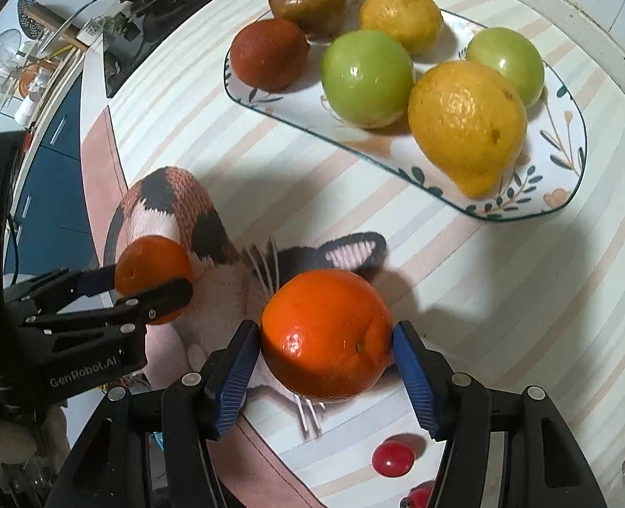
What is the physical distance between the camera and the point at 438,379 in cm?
7.4

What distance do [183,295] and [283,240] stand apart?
77mm

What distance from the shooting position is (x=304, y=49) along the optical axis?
0.147m

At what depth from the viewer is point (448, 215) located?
146 mm

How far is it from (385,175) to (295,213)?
0.062 meters

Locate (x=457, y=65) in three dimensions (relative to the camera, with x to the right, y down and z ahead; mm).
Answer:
(64, -85, 88)

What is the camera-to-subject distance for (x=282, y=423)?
0.527 feet

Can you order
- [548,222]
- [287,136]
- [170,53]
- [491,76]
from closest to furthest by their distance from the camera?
[491,76] → [548,222] → [287,136] → [170,53]

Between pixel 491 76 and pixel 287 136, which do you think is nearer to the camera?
pixel 491 76

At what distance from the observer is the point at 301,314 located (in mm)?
109

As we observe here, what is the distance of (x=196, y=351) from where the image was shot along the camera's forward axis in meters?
0.185

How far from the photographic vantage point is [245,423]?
168mm

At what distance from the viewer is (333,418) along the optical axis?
0.498ft

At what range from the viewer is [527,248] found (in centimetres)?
12.8

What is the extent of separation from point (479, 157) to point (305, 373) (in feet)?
0.391

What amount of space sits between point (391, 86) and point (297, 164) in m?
0.083

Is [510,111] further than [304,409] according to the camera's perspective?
No

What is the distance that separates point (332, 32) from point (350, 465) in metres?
0.327

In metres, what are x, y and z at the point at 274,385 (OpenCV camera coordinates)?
(-0.026, 0.087, 0.165)

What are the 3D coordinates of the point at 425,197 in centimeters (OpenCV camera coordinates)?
(6.7, -3.4, 15.0)

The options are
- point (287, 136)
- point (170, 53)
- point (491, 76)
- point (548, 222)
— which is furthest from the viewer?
point (170, 53)

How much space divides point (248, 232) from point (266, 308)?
2.91 inches

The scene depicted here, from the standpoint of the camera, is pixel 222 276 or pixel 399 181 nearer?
pixel 399 181
